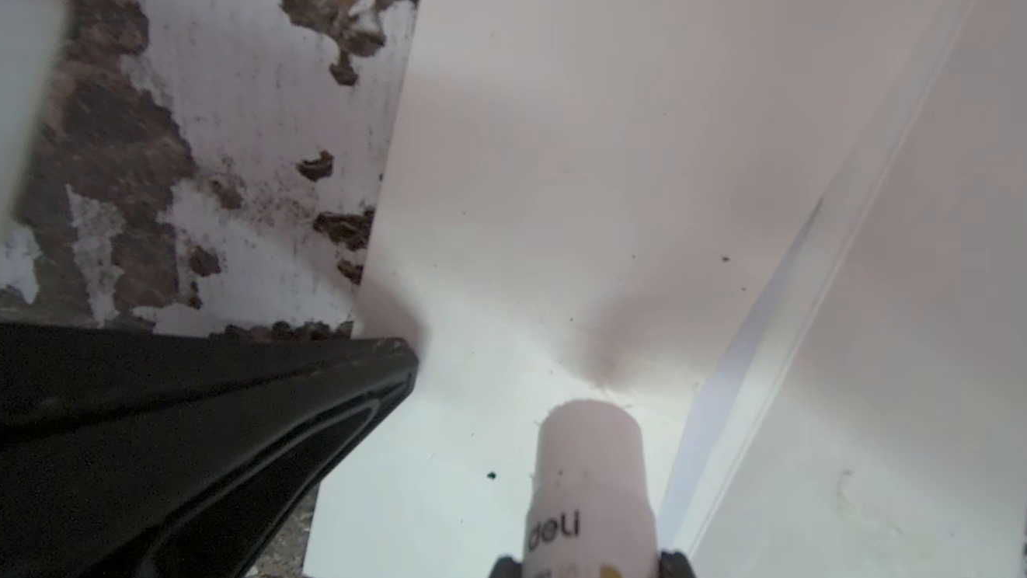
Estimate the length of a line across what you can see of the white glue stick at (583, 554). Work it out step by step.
Physical size ≈ 2.3 cm
Edges: (523, 554), (658, 554)
Size in the image = 658 - 523 = 135 px
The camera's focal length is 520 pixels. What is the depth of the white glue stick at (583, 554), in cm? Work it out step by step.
Distance = focal length · physical size / size in the image = 520 · 2.3 / 135 = 8.9 cm
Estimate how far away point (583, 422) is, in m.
0.105
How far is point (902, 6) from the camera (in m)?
0.113
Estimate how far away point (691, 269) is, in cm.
13.3
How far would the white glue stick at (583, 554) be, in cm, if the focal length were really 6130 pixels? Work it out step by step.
Distance = focal length · physical size / size in the image = 6130 · 2.3 / 135 = 104.4 cm
